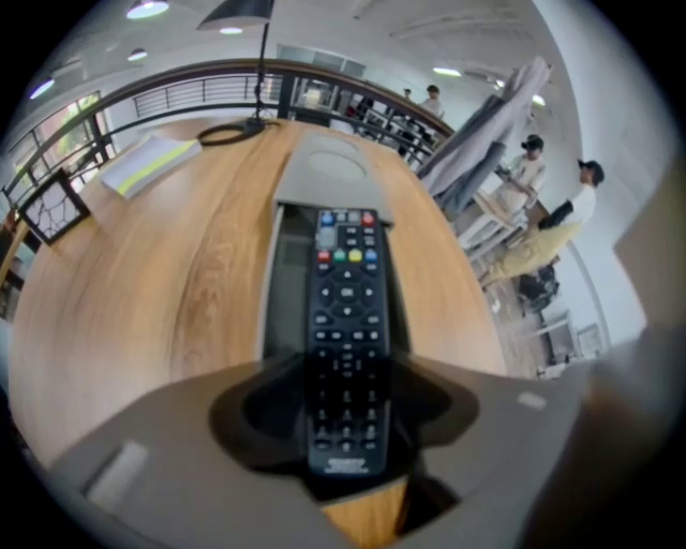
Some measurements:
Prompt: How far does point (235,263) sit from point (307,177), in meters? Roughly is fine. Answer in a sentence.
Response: It comes to 0.12 metres.

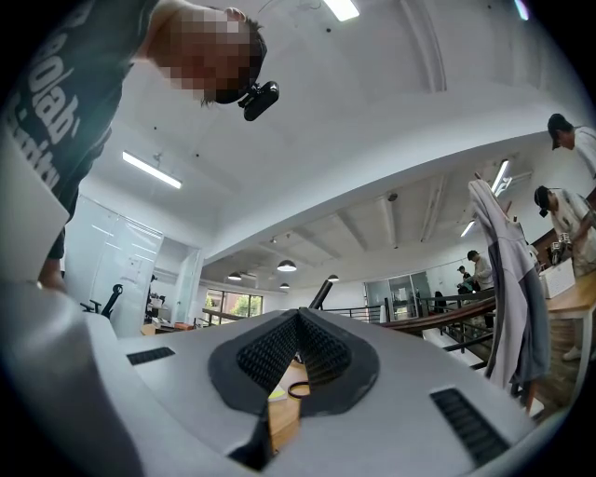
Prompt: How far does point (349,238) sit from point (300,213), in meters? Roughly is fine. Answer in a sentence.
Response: It comes to 3.18 metres.

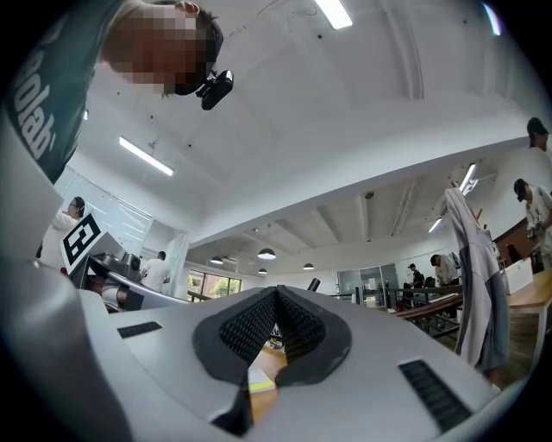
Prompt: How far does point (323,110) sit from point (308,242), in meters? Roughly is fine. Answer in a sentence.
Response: It comes to 4.25 metres.

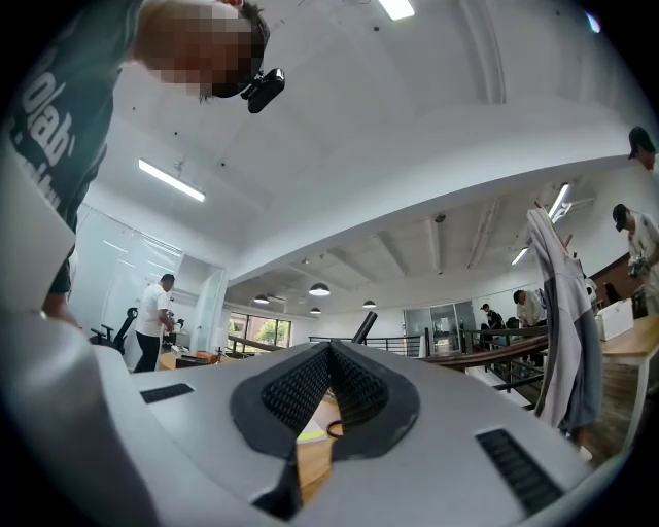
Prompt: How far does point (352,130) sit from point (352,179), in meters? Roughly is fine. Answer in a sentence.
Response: It comes to 0.88 metres.

